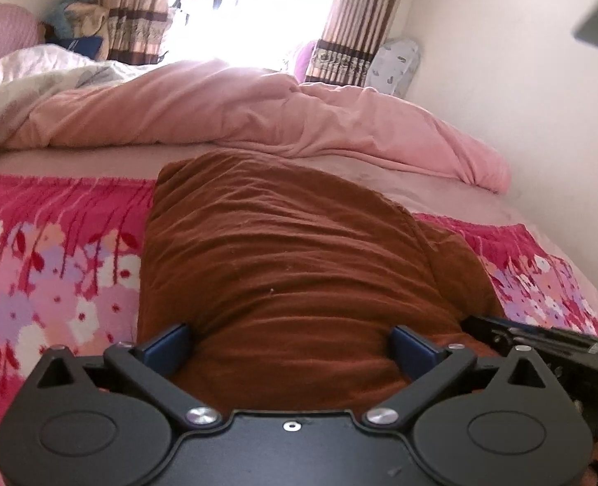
nearer item, the surface at (200, 19) vs the pink duvet @ (245, 107) = The pink duvet @ (245, 107)
nearer item, the surface at (135, 203) vs the floral bedspread @ (40, 280) = The floral bedspread @ (40, 280)
nearer item, the surface at (496, 198) vs the surface at (442, 29) = The surface at (496, 198)
